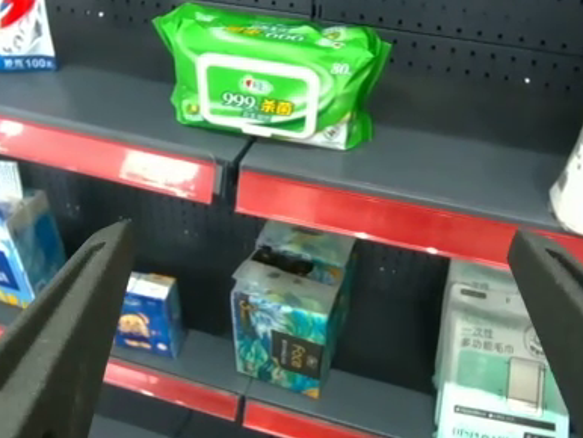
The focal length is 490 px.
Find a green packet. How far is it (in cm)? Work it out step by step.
Location: (277, 74)
Edge pixels: (176, 64), (369, 91)
Apparent size = √((369 - 176)² + (91 - 64)²) = 195 px
Physical size ≈ 17.9 cm
Distance from the camera = focal length · physical size / apparent size = 490 · 17.9 / 195 = 45.0 cm
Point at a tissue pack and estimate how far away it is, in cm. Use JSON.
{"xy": [2, 233], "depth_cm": 68.0}
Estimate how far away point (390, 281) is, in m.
0.85
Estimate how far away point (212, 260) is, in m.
0.88
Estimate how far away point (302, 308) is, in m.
0.60
